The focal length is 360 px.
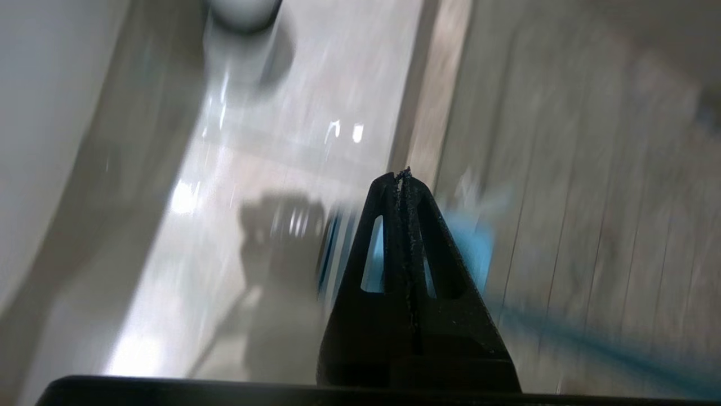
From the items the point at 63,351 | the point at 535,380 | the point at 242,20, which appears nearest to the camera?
the point at 242,20

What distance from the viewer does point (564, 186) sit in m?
0.486

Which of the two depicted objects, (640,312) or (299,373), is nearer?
(299,373)

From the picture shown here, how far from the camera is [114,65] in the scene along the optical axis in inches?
13.59

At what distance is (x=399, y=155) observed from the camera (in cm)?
40.6

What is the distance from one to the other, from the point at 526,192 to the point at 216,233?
14.75 inches

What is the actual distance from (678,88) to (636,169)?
0.159 metres

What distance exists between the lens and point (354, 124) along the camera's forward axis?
409 mm

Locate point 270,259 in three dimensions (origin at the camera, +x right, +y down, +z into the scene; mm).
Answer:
(-98, 59, 391)

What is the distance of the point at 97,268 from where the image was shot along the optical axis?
0.341 metres

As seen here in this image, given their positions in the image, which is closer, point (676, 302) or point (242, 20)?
point (242, 20)

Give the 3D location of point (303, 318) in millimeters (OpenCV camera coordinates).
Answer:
(-64, 127, 405)

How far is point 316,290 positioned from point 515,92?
0.339 metres

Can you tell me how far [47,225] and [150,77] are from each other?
16.8cm

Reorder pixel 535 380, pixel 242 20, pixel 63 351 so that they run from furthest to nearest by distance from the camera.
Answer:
pixel 535 380 > pixel 63 351 > pixel 242 20

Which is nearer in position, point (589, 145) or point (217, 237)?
point (217, 237)

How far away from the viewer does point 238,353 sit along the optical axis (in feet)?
1.263

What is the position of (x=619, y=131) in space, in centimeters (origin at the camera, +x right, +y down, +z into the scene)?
(37.3, -10.7, 51.8)

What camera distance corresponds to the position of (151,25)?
0.358m

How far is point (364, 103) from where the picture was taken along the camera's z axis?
41.1cm

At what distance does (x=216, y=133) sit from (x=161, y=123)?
52 millimetres

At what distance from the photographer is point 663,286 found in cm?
57.6

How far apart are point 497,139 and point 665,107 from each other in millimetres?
335
